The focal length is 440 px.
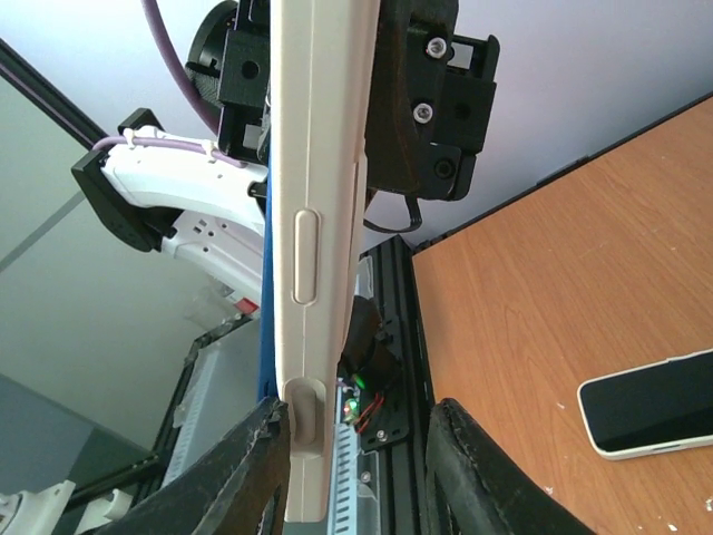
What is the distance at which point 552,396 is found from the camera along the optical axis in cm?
44.4

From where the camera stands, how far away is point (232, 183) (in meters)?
0.324

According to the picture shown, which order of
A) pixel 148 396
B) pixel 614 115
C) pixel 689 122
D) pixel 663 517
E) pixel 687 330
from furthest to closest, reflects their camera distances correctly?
pixel 148 396 > pixel 614 115 > pixel 689 122 > pixel 687 330 > pixel 663 517

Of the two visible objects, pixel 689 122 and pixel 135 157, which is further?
pixel 689 122

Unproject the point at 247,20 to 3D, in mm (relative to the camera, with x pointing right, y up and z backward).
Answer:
(-41, 93, -164)

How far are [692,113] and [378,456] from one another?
0.611m

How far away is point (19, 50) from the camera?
626 mm

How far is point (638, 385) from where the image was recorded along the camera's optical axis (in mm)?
392

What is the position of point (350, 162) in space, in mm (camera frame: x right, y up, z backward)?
(-1, 16, -67)

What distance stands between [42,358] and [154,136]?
3.854ft

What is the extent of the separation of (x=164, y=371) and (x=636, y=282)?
119.9 centimetres

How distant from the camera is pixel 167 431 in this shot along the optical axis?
85.4 centimetres

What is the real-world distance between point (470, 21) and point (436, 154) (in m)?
0.549

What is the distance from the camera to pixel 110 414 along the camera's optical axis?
4.597 ft

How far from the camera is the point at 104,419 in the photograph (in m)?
1.426

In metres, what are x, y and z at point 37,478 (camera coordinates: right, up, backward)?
(-0.992, -0.664, -1.342)

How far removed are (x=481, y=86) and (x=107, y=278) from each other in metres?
1.103

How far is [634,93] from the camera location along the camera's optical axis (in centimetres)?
65.4

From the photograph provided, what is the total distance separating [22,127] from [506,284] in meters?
0.918

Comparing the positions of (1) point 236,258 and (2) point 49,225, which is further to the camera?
(2) point 49,225

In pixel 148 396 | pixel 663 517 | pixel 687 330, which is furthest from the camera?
pixel 148 396

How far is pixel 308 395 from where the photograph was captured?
9.1 cm

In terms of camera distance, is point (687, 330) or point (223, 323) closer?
point (687, 330)
